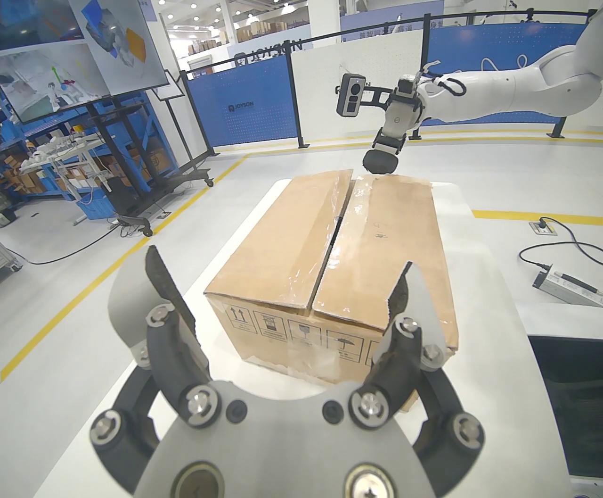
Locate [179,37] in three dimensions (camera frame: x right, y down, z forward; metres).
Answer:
(-1.748, -3.464, 3.372)

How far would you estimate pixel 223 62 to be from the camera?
8.944 feet

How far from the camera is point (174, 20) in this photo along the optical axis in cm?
328.5

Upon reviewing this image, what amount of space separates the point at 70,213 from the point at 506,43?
5.134 metres

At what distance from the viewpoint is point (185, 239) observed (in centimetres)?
181.7

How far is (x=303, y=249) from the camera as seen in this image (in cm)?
27.9

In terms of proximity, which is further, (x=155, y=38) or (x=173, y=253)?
(x=155, y=38)

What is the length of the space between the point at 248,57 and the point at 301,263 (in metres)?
3.634

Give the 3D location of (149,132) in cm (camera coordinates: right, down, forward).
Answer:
(-160.1, -139.6, 251.5)

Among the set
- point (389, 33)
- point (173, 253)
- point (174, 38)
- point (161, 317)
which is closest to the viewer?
point (161, 317)

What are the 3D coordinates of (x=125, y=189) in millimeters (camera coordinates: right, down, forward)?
(-1546, -608, 2079)

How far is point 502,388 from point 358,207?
11.66 inches

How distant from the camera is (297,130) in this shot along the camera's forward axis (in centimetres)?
298.2

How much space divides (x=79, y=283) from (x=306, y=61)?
3.045 m

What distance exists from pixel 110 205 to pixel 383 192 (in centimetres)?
272.0

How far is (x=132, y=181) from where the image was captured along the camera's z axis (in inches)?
86.08

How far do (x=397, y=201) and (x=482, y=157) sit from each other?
2631 mm

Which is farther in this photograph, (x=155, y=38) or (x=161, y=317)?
(x=155, y=38)

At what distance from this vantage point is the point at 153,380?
0.248 feet

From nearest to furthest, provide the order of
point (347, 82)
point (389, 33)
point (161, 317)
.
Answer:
point (161, 317) → point (347, 82) → point (389, 33)

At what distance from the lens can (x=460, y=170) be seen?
199.5 centimetres

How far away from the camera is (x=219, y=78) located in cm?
278.4

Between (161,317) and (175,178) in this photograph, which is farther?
(175,178)
